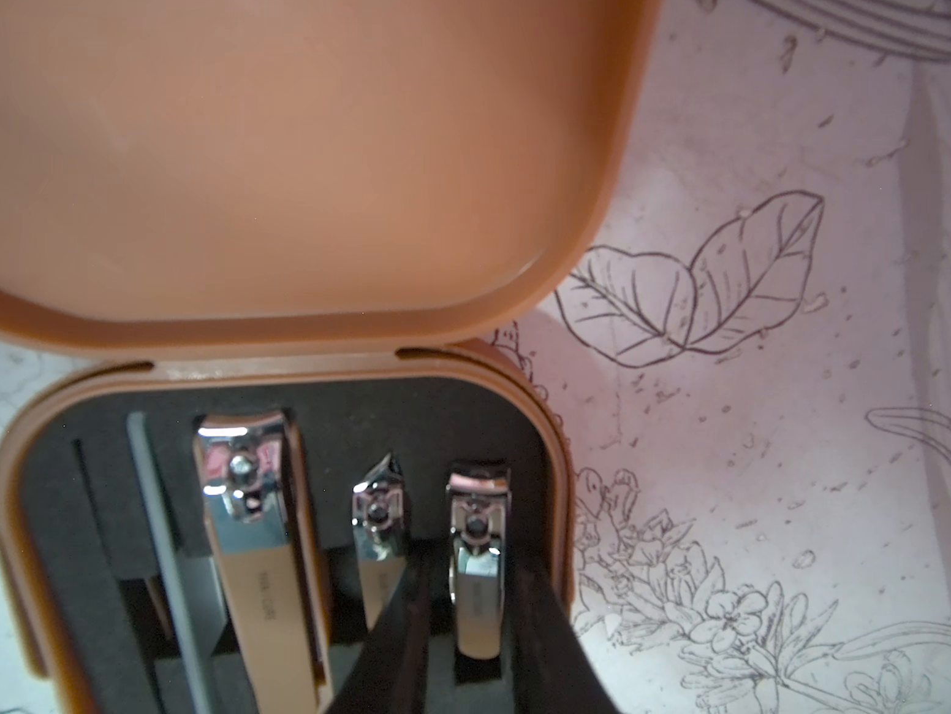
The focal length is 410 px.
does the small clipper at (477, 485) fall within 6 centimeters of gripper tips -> yes
